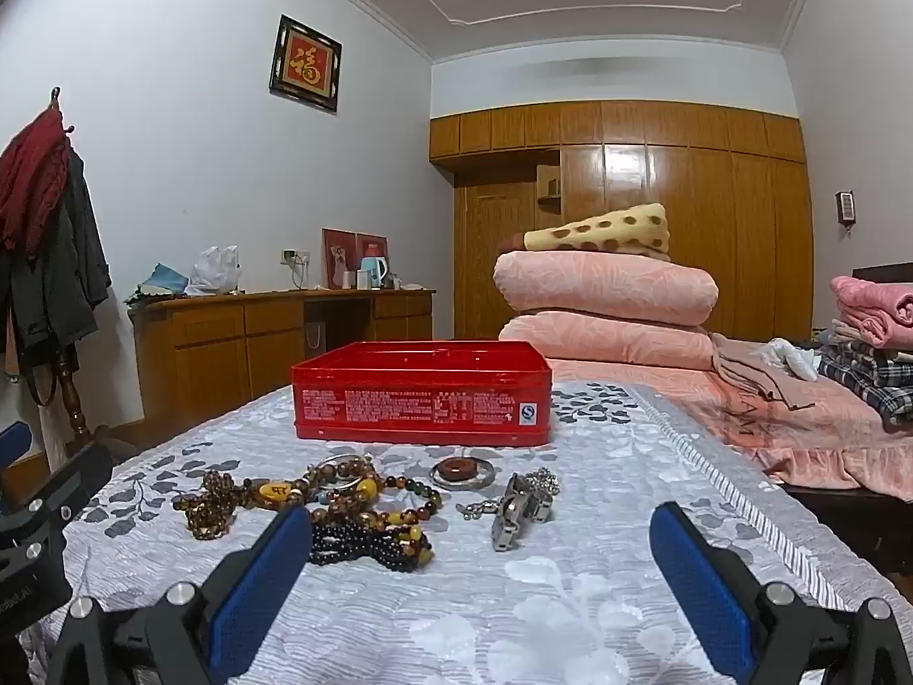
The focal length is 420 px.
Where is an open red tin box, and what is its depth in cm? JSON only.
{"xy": [423, 392], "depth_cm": 36.1}
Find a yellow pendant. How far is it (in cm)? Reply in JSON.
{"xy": [274, 491], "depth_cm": 25.2}
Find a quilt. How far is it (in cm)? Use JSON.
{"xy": [514, 657], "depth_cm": 13.3}
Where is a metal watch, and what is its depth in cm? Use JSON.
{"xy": [519, 509], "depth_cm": 22.3}
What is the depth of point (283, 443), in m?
0.359
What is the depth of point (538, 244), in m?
1.190
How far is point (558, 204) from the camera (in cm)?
354.2
